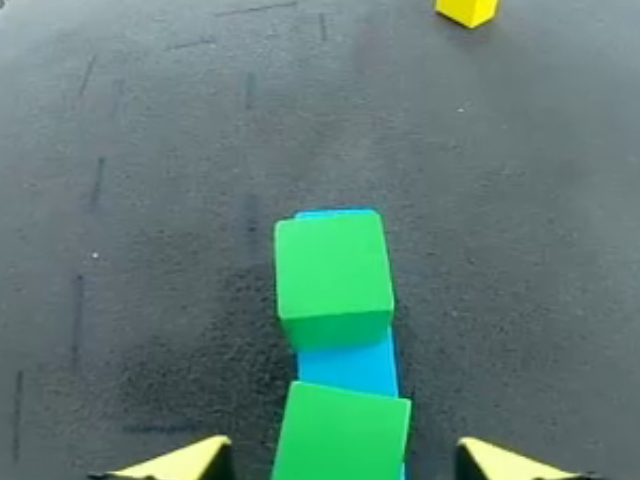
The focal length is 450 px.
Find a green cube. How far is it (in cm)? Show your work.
Pixel: (343, 442)
Edge pixels: (279, 440), (402, 461)
Span in the image = √((402 − 279)² + (461 − 440)²) = 125 px
Physical span ≈ 2.9 cm
Distance from the camera = focal length × physical span ÷ span in the image = 450 × 2.9 ÷ 125 = 10.4 cm
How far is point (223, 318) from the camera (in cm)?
17.8
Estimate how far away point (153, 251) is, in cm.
19.2
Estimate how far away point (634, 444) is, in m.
0.15
